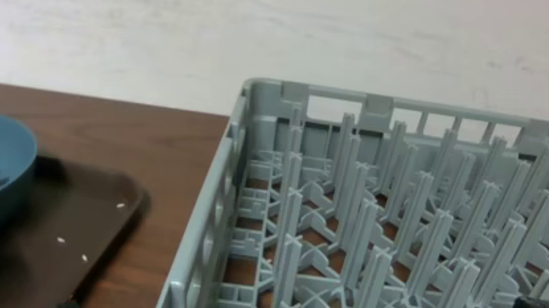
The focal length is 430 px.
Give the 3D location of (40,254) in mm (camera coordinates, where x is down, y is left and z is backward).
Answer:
(79, 182, -334)

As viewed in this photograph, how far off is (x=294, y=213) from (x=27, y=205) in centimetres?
25.1

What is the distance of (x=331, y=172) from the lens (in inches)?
18.47

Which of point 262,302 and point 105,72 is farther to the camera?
point 105,72

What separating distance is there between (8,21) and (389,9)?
497mm

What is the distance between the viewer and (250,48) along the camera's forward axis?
0.581m

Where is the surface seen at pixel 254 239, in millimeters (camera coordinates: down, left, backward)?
(74, 17, -367)

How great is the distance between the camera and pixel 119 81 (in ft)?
1.998

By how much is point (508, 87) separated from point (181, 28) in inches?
17.71

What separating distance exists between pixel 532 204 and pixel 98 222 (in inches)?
17.73

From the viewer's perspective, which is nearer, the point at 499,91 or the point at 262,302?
the point at 262,302

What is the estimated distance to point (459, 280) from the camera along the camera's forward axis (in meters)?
0.245

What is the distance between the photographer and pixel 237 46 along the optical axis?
581mm

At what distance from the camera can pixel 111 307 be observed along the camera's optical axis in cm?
29.9

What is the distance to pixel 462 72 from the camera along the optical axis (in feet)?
1.904

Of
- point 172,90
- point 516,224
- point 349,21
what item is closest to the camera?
point 516,224

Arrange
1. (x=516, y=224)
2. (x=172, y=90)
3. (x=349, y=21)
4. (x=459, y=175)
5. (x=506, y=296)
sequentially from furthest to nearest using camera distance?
1. (x=172, y=90)
2. (x=349, y=21)
3. (x=459, y=175)
4. (x=506, y=296)
5. (x=516, y=224)

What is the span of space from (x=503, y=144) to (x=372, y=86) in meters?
0.203

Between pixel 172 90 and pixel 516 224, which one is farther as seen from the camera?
pixel 172 90

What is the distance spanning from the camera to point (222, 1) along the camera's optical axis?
1.832 ft

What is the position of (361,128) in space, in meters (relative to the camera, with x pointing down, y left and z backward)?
(-0.028, -0.100, -0.487)

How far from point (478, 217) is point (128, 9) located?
1.576ft

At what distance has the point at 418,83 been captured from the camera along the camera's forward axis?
1.938 ft
